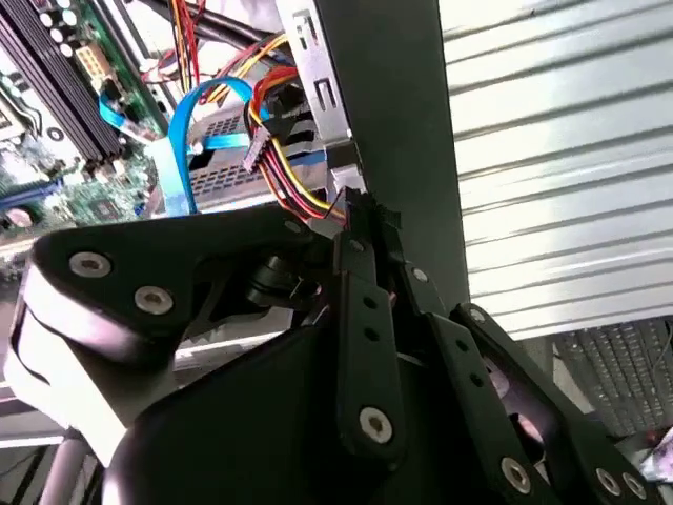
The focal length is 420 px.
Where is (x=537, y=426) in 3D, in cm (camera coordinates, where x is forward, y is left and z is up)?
(9.6, -4.7, -4.1)

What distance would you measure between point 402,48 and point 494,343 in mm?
97

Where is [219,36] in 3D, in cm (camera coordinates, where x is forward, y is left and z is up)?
(27.3, 7.6, 14.1)

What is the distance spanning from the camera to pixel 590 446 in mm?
86

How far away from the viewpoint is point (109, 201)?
355 mm

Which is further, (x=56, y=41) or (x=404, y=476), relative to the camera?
(x=56, y=41)

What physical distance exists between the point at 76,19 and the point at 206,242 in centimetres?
26.6

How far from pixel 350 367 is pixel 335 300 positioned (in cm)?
2.2

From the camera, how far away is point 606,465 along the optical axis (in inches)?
3.29

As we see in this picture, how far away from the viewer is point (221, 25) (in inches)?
10.60

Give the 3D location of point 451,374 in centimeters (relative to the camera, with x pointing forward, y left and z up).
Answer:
(8.4, -2.4, -2.5)

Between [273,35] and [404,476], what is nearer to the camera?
[404,476]

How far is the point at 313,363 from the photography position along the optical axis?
0.260 ft

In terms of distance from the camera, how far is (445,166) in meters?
0.166

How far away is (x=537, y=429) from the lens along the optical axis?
0.314ft

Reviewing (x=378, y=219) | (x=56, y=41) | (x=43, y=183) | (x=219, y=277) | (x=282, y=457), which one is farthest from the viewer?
(x=43, y=183)

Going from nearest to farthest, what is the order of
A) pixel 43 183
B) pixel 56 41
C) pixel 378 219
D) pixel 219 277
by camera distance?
pixel 219 277, pixel 378 219, pixel 56 41, pixel 43 183

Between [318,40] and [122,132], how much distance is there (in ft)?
0.769

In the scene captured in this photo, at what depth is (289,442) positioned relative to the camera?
0.063m

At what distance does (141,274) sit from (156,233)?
0.044 ft

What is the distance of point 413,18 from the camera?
5.16 inches

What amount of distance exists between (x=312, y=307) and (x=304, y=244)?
0.018m
